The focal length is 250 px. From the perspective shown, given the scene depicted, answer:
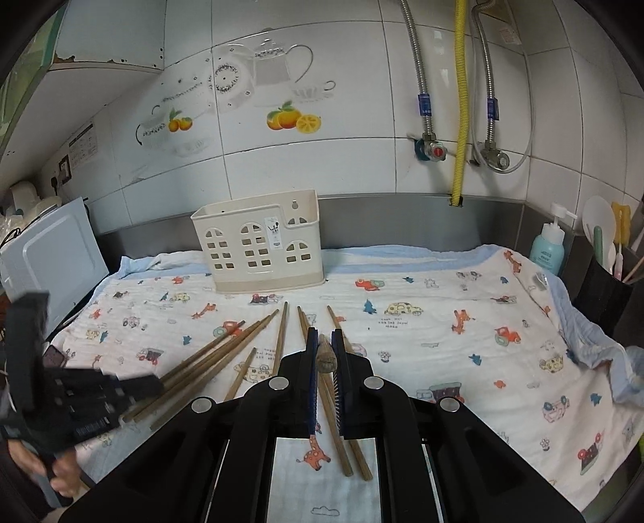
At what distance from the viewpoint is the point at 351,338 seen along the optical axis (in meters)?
0.297

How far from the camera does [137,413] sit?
0.200m

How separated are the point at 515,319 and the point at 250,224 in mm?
409

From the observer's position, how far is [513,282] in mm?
336

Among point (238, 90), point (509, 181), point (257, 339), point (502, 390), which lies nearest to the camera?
point (502, 390)

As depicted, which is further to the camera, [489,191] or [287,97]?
[489,191]

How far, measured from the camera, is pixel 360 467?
0.528ft

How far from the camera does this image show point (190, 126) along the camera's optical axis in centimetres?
39.1

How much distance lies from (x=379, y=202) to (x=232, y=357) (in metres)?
0.356

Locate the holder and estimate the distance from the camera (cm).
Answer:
(262, 244), 35.6 cm

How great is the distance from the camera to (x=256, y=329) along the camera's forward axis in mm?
323

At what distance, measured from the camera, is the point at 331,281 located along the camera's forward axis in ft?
1.342

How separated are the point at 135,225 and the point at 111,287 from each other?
0.563 ft

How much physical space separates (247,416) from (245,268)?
13.23 inches

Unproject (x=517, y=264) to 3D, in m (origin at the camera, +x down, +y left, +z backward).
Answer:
(-0.016, -0.347, -0.338)

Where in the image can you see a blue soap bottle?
[547, 244]

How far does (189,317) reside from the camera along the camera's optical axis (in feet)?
1.165

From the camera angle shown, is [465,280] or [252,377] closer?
[252,377]

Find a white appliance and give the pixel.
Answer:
(52, 257)

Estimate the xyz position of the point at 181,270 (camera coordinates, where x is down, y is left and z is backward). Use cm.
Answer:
(-0.7, 31.1, -48.9)
